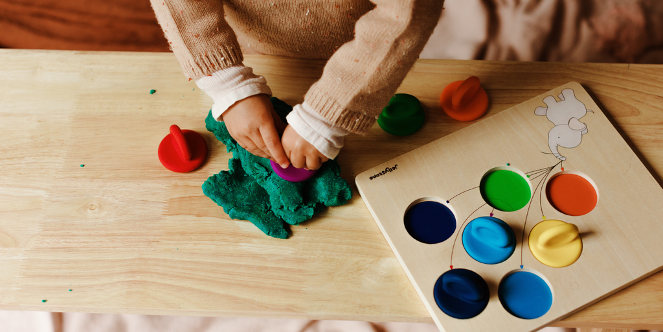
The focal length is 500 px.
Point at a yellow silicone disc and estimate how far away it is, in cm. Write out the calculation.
Location: (555, 243)
Edges: (529, 234), (581, 251)
Span in pixels = √((581 - 529)² + (251 - 234)²) = 55 px
Physical span ≈ 6.1 cm
Depth = focal length × physical span / span in pixels = 500 × 6.1 / 55 = 55.5 cm
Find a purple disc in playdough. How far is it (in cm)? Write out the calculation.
Location: (292, 172)
Edges: (272, 168), (314, 174)
Span in pixels = √((314 - 272)² + (174 - 168)²) = 42 px
Physical span ≈ 5.2 cm
Depth = focal length × physical span / span in pixels = 500 × 5.2 / 42 = 61.9 cm
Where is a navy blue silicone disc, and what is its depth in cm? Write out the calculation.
Location: (461, 294)
Edges: (434, 287), (487, 300)
Span in pixels = √((487 - 434)² + (300 - 287)²) = 55 px
Physical span ≈ 5.9 cm
Depth = focal length × physical span / span in pixels = 500 × 5.9 / 55 = 53.6 cm
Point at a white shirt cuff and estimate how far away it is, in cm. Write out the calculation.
Location: (231, 87)
Edges: (204, 92), (266, 80)
Span in pixels = √((266 - 204)² + (92 - 80)²) = 63 px
Physical span ≈ 7.4 cm
Depth = focal length × physical span / span in pixels = 500 × 7.4 / 63 = 58.7 cm
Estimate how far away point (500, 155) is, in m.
0.62
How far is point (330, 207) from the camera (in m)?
0.63
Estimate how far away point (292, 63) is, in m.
0.73
